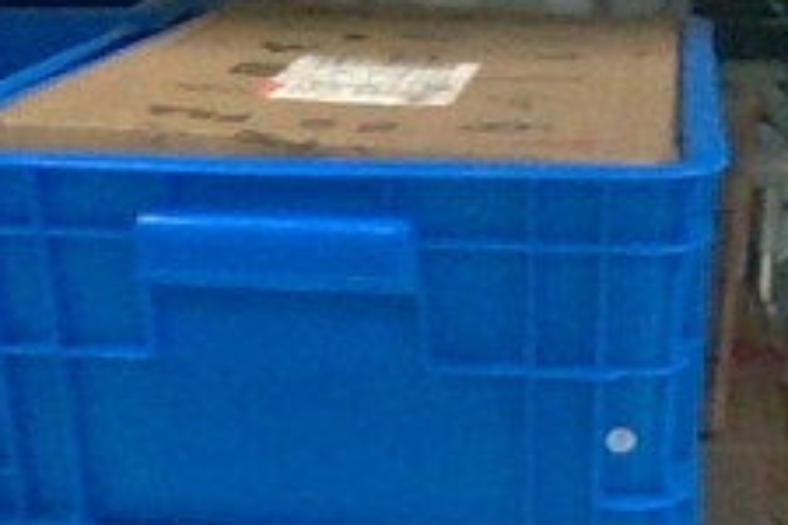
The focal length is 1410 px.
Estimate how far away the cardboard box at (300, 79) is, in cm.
65.6
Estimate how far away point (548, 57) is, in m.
0.742
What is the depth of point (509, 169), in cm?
49.6
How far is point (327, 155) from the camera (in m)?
0.534
